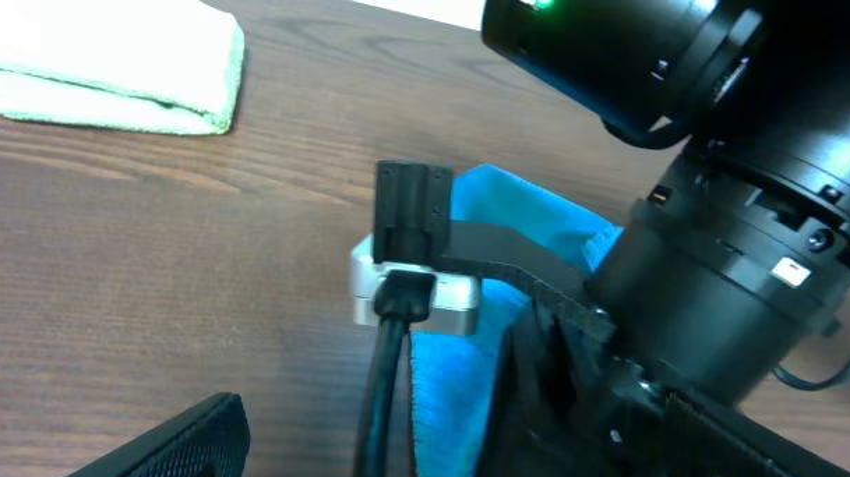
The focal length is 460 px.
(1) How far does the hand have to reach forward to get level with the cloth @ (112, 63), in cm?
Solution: Close to 24.2cm.
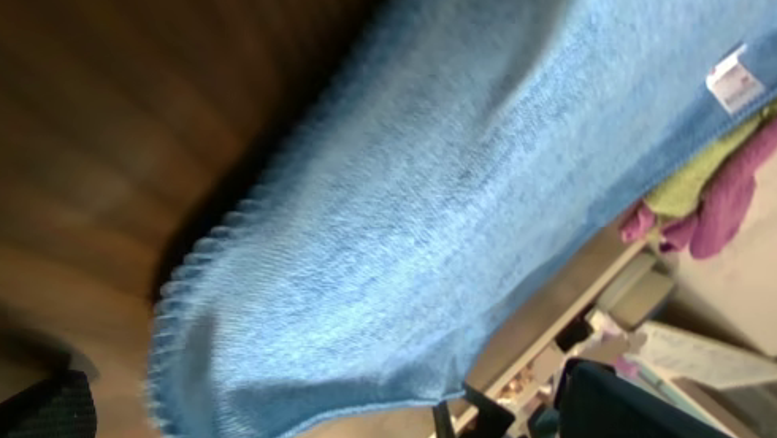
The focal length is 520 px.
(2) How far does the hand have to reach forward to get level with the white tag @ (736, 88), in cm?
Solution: Close to 22.4cm.
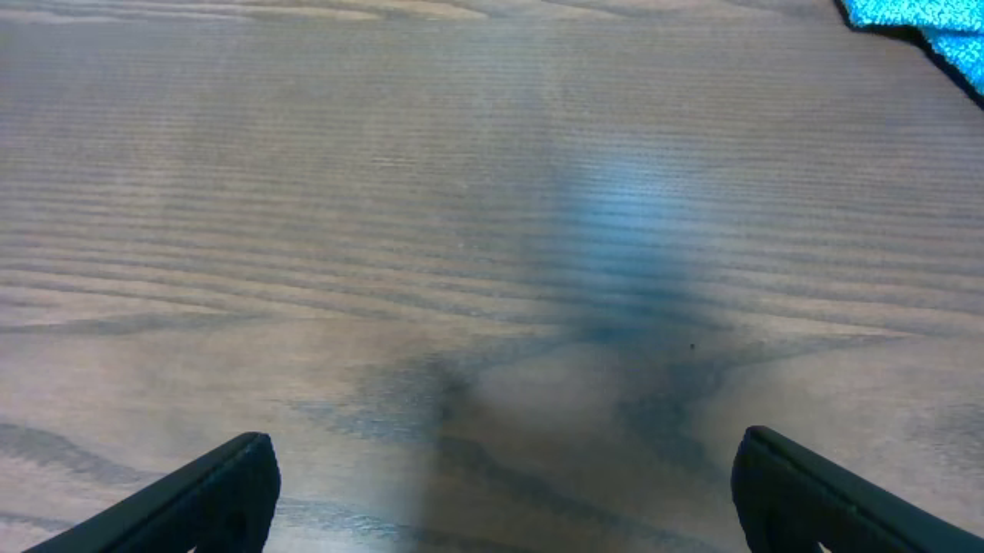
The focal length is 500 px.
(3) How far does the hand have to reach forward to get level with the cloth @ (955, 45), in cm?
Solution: Close to 19.4cm.
